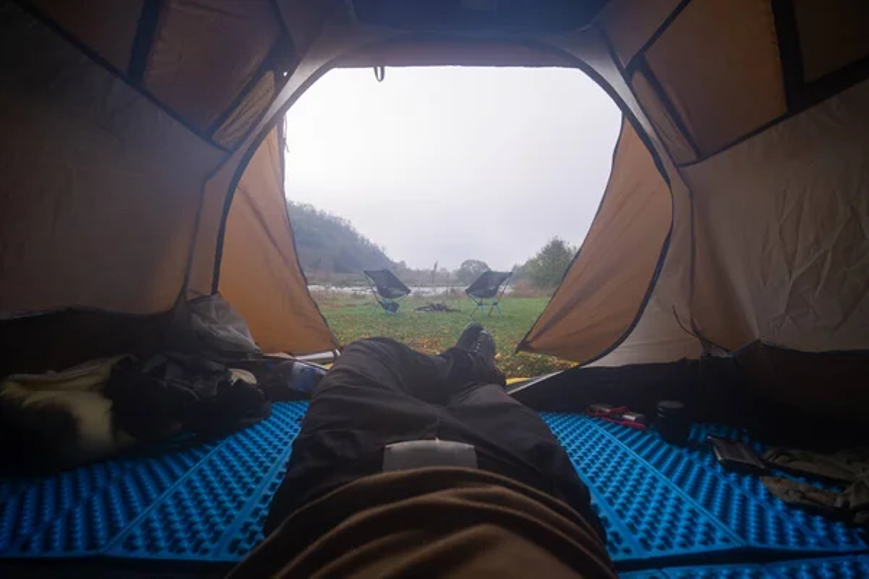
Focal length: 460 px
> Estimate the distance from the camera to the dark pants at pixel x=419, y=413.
~0.801 metres
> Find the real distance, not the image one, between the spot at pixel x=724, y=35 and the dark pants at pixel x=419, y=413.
~1.135 metres
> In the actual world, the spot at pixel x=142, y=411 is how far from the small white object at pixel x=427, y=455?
~0.807 metres
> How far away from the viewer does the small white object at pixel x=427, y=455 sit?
~0.701 metres
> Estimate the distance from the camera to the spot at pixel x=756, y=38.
~1.055 metres
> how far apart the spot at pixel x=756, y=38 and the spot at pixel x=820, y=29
~0.116 metres
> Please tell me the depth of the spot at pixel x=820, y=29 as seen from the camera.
~0.970 metres
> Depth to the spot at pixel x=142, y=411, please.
~1.115 metres
